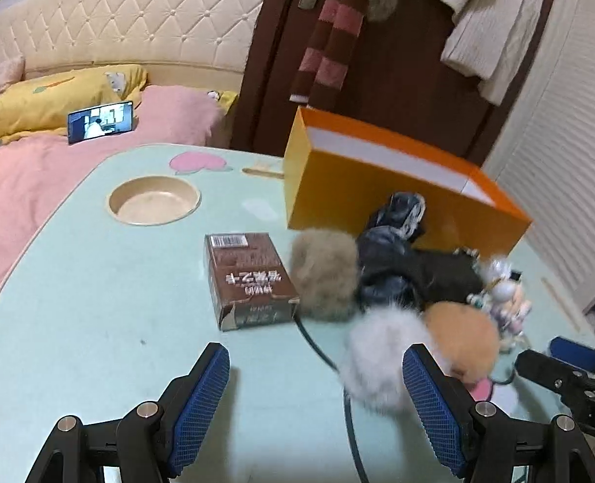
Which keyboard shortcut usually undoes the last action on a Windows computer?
Ctrl+Z
how far away is the spot at (153, 175) from the brown carton at (247, 280)
A rough figure will do.
169 mm
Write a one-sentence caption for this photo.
A gripper reaches over a pale table holding fluffy balls, a small carton and an open box, with a bed in the background.
Tell me if the dark door at (393, 42) is beyond 1100 mm from the camera. Reply YES or NO.
NO
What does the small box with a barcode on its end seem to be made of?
It seems to be made of thin printed cardboard.
Could you estimate how far the pale green table at (86, 314) is from the camera? A rough figure will do.
125 mm
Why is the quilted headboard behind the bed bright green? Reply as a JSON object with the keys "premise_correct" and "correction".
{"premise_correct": false, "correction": "The quilted headboard is cream, not bright green."}
Compute the norm of the vector from the round recessed cup holder at (154, 198) to the pale green table at (86, 314). A rough figure will do.
134 mm
